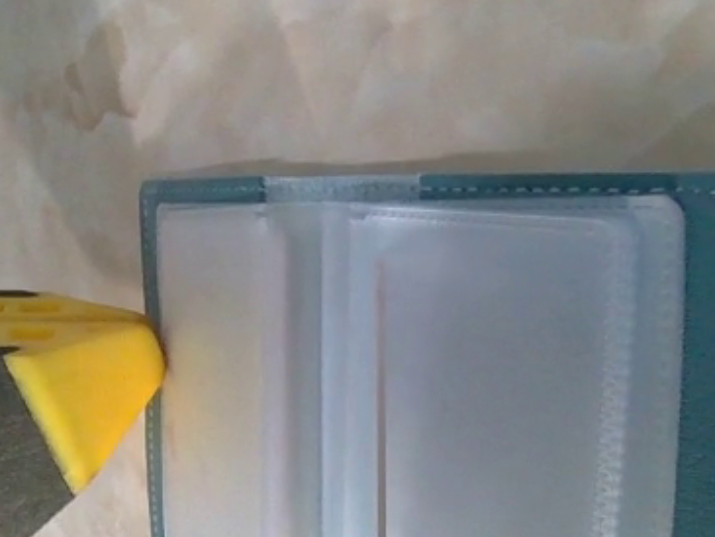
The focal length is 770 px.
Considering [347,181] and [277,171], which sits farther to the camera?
[277,171]

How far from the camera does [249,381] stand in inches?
6.35

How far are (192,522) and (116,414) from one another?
1.33 inches

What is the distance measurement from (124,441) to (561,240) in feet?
0.557

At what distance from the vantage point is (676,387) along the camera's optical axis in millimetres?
93

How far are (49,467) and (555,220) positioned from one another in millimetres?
119

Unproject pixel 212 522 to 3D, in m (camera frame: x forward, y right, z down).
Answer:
(0.176, -0.034, 0.059)

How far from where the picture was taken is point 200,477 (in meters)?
0.180

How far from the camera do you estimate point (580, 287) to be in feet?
0.333

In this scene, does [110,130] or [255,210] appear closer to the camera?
[255,210]

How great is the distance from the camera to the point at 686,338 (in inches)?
3.63

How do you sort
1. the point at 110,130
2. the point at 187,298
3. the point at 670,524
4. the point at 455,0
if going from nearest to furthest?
the point at 670,524, the point at 455,0, the point at 187,298, the point at 110,130

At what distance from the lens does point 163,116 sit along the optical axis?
19.6 cm

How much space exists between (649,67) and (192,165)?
0.115 m

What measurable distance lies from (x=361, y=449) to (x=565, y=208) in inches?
2.38

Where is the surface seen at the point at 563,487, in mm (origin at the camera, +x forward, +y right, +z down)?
(105, 29, 31)

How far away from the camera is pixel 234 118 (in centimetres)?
17.4

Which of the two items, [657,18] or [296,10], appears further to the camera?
[296,10]

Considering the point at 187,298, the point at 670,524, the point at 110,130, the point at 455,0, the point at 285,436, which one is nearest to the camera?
the point at 670,524

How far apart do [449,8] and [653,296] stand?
0.059 meters

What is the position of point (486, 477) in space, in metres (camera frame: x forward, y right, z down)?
(0.116, 0.020, 0.032)

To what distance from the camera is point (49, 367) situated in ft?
0.522

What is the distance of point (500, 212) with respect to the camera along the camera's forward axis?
112mm
